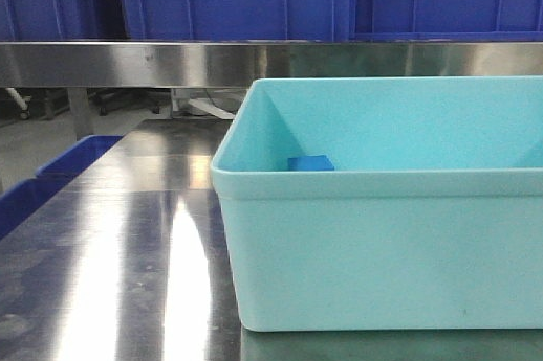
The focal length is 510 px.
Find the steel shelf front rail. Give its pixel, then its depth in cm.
(129, 64), 68.6 cm
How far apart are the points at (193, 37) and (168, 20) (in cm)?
4.3
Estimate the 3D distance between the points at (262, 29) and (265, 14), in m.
0.022
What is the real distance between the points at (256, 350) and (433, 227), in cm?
12.3
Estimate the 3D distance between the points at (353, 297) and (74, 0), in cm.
65.9
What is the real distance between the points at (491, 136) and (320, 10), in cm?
37.4
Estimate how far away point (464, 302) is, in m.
0.283
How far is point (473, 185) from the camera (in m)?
0.250
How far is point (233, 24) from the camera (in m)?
0.747
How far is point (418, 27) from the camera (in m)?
0.847
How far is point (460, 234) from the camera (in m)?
0.265
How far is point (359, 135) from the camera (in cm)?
47.8
